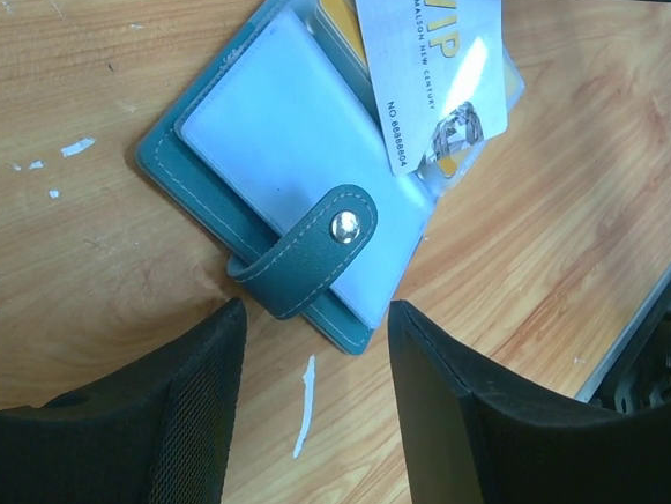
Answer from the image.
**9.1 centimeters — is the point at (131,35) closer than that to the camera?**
No.

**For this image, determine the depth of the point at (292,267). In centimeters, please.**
14.1 centimeters.

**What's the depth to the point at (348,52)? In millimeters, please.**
168 millimeters.

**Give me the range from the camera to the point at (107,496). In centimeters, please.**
5.7 centimeters.

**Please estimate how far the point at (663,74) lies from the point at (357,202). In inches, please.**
15.8 inches.

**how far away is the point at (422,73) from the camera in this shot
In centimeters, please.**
17.9 centimeters.

